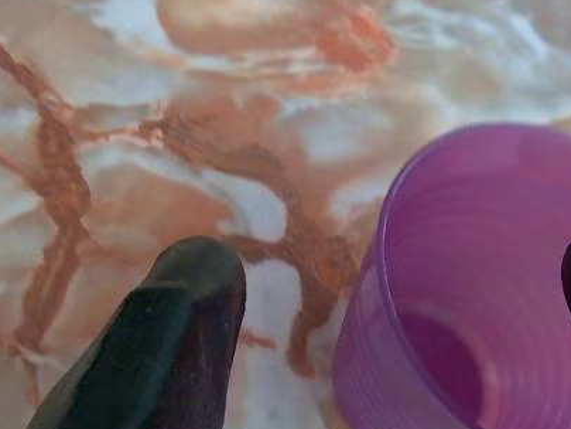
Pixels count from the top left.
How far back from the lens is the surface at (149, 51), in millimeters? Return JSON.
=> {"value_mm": 232}
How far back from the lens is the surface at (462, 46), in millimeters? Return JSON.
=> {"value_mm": 266}
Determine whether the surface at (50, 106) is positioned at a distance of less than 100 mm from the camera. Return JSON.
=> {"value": false}
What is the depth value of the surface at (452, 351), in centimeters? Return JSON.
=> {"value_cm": 18.2}
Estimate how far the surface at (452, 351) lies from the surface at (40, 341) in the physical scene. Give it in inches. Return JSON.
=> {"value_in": 5.1}
